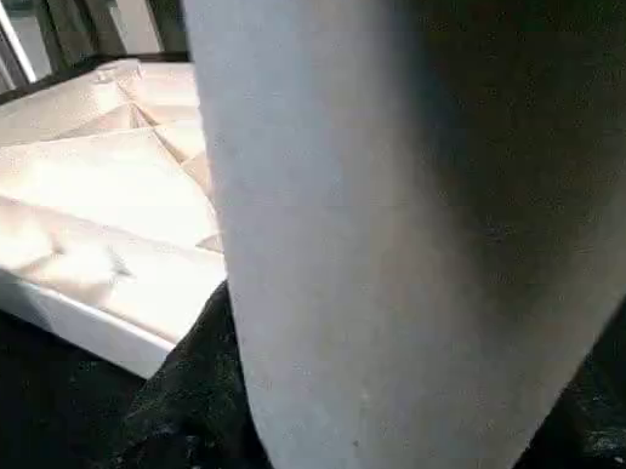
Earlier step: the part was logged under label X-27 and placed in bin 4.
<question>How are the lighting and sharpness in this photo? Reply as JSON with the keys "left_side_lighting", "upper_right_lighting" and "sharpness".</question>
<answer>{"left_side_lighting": "very bright, partly washed out", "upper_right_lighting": "dark shadow", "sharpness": "soft"}</answer>
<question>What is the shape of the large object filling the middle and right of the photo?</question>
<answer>Broad, narrowing towards the bottom</answer>
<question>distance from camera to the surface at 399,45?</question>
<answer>Approx. 37 mm</answer>
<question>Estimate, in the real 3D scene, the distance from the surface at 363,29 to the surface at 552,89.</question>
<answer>Approx. 15 mm</answer>
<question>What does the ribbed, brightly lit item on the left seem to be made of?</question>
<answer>It seems to be made of pale moulded plastic.</answer>
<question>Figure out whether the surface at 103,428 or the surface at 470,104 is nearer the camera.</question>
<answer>The surface at 470,104</answer>
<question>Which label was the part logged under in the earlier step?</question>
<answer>Label X-27</answer>
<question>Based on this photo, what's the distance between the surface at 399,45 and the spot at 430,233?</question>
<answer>Approx. 17 mm</answer>
